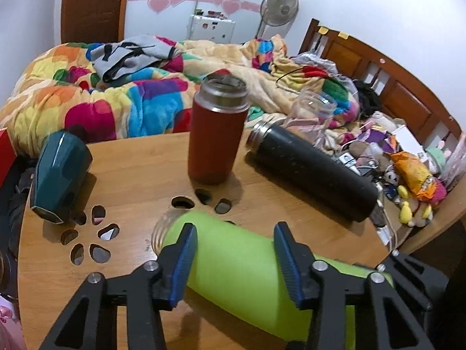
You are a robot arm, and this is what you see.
Q1. For a 10 centimeters opening, is the red flask near x=215, y=133 narrow enough?
A1. Yes.

Q2. Is it the black flask near x=310, y=175 or the red flask near x=215, y=133 that's closer to the camera? Reply in plain English.
A2. That's the red flask.

Q3. distance from the black flask near x=310, y=175 to the round wooden table near x=145, y=162? Reply in plain English.
A3. My estimate is 22.8 centimeters.

